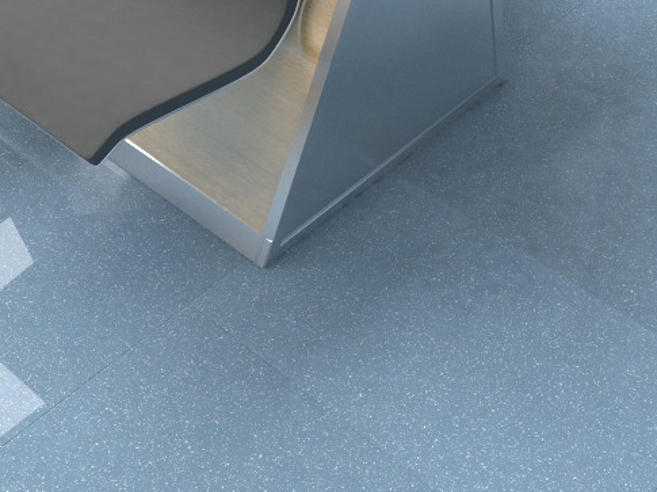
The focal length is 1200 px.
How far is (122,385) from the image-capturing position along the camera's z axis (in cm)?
187

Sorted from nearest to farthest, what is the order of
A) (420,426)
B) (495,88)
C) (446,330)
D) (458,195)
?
(420,426) < (446,330) < (458,195) < (495,88)

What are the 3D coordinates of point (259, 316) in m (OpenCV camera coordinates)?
(-0.11, 0.12, 1.99)

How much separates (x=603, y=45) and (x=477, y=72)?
15.0 inches

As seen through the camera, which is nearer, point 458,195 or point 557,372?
point 557,372

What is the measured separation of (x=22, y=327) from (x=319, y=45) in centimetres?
66

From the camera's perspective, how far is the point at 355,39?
190cm

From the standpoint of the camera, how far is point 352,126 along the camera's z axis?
205 cm

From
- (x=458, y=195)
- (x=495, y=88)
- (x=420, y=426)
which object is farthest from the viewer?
(x=495, y=88)

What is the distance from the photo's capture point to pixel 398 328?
1992 mm

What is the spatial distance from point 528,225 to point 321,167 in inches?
15.9

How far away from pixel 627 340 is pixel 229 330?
0.65 m

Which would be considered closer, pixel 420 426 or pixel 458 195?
pixel 420 426

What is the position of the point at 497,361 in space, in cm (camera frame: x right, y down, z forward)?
(27, 18, 196)

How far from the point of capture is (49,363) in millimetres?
1890

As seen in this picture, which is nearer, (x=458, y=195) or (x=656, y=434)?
(x=656, y=434)

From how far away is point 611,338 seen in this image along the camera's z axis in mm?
2012

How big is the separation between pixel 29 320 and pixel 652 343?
102cm

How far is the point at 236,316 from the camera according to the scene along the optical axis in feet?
6.51

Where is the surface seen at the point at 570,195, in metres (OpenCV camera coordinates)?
(0.44, -0.09, 2.24)

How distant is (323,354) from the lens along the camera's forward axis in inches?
76.6

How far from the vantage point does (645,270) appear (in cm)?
212

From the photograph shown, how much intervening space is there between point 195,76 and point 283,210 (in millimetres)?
317
